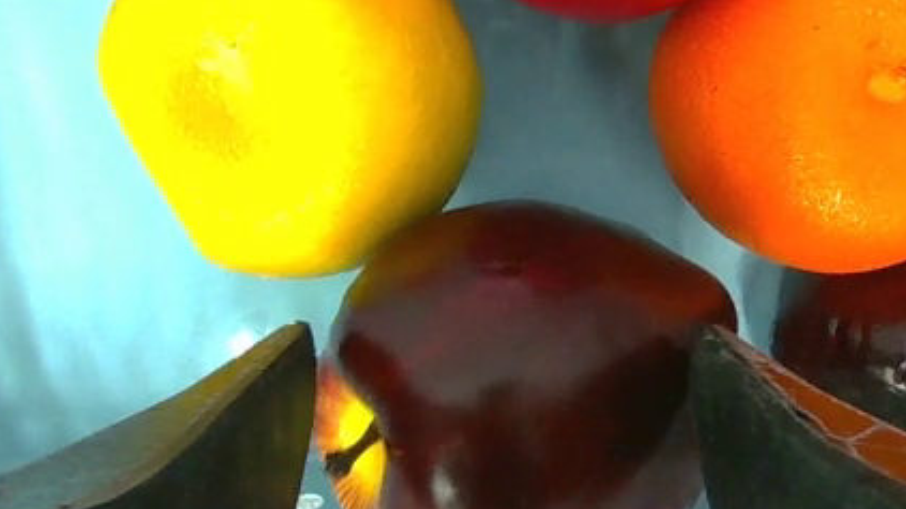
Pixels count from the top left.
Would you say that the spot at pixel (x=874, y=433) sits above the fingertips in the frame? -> No.
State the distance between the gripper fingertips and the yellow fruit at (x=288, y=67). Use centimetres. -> roughly 6.0 cm
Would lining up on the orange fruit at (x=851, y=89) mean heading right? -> yes
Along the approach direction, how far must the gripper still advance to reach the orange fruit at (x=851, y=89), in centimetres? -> That'd be 3.5 cm.
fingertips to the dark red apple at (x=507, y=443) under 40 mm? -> yes
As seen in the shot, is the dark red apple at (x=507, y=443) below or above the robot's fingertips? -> The dark red apple at (x=507, y=443) appears below the robot's fingertips in the shot.
